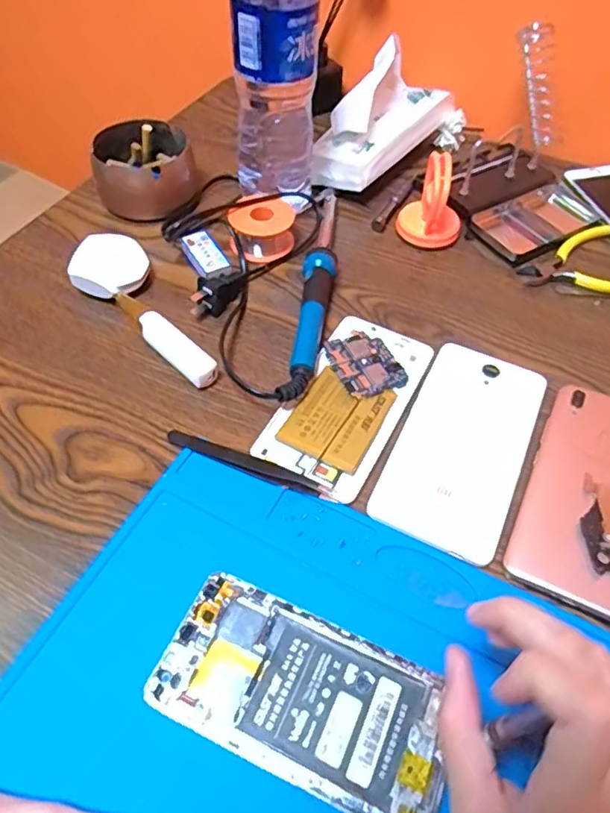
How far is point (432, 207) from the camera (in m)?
0.46
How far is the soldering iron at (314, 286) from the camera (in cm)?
44.5
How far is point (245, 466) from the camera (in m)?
0.35
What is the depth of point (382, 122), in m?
0.51
